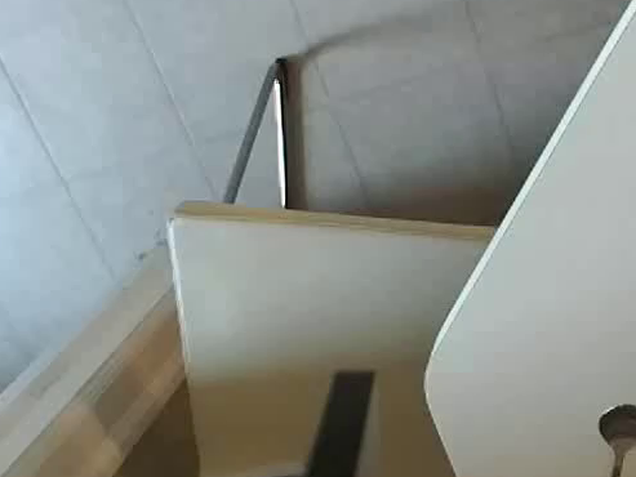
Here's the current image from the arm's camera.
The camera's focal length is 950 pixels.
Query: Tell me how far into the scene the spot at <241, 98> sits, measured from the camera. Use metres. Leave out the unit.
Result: 1.50
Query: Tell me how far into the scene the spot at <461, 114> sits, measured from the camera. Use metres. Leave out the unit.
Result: 1.41
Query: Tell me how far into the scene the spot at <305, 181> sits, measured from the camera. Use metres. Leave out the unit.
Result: 1.53
